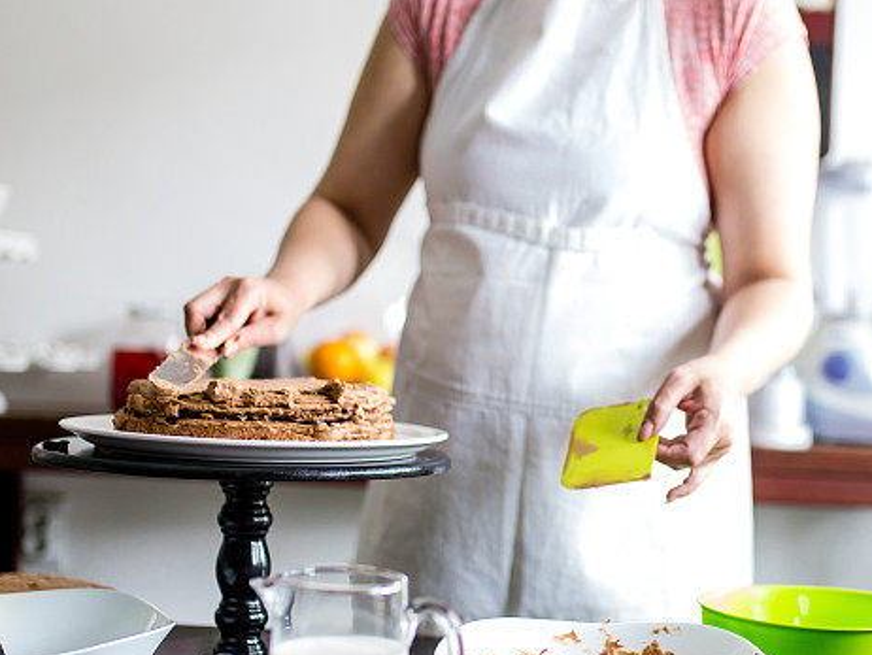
What's the depth to the white serving plate at pixel (257,448)? 1.43 m
Assess if point (544,329) is at a larger distance from the camera than the layered cake at pixel (257,408). yep
What's the camera depth reading for the black cake stand at pixel (234,518)? 1.50 m
What's the camera's distance to point (361,170)? 2.00 m
What's the depth to point (453,306)? 1.94 m
